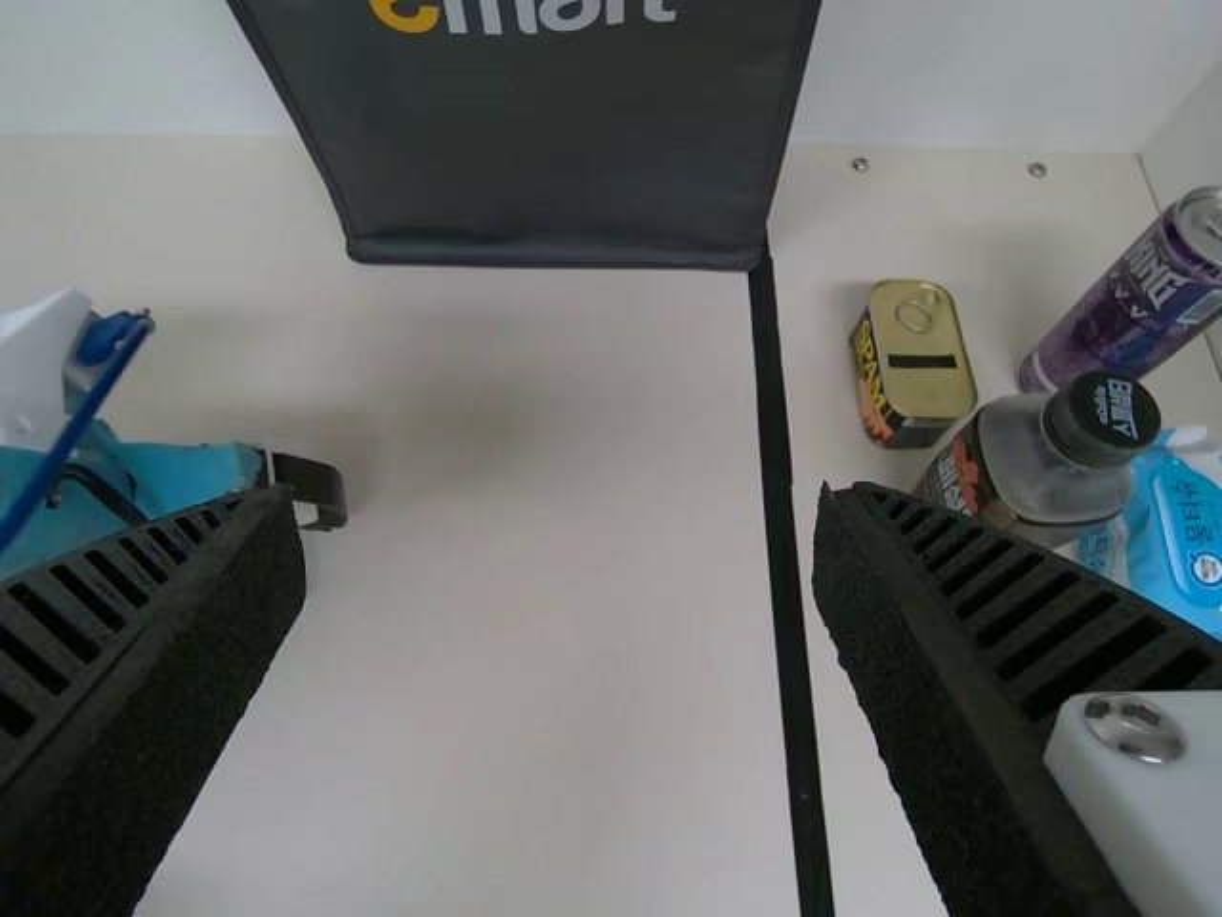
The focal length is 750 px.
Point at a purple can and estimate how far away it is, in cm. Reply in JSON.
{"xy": [1137, 287], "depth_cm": 40.6}
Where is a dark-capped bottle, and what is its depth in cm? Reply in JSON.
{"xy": [1049, 461], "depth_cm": 34.1}
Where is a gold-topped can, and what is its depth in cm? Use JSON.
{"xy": [915, 365], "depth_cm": 46.5}
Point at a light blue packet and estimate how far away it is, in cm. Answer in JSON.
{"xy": [1184, 535], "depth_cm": 37.4}
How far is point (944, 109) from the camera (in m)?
0.57
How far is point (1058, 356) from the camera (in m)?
0.47
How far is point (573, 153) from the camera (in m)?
0.45
